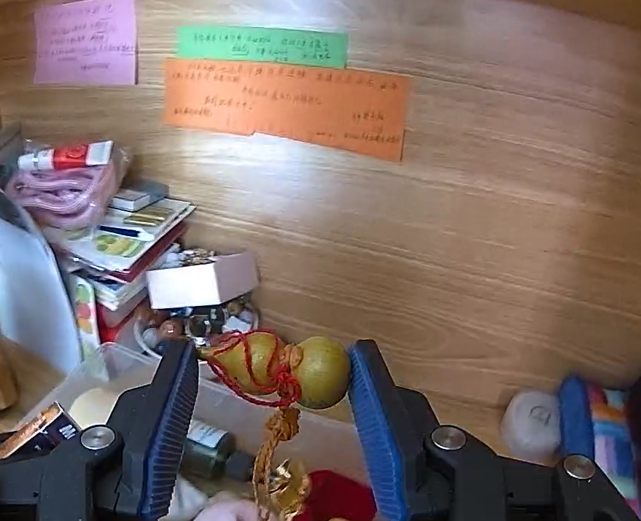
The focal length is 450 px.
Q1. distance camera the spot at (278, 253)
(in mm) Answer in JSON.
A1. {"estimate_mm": 400}

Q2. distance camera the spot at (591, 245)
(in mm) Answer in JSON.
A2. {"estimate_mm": 306}

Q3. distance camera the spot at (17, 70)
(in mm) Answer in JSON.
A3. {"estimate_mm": 391}

